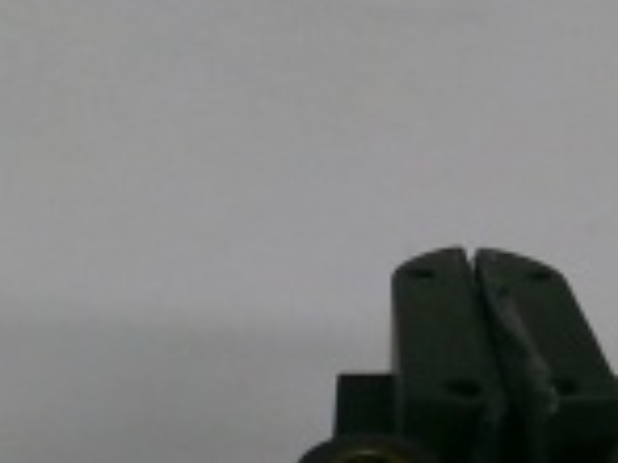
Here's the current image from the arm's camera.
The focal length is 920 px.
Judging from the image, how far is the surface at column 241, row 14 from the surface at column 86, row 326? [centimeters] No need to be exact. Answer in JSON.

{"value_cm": 9}

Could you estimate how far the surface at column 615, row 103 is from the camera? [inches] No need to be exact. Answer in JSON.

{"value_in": 10}

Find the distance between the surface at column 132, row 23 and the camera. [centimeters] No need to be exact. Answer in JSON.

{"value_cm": 23}

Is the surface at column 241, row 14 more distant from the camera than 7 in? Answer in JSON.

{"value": true}

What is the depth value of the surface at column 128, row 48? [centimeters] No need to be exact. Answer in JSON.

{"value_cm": 22}

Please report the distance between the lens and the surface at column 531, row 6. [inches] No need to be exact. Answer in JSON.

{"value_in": 10}

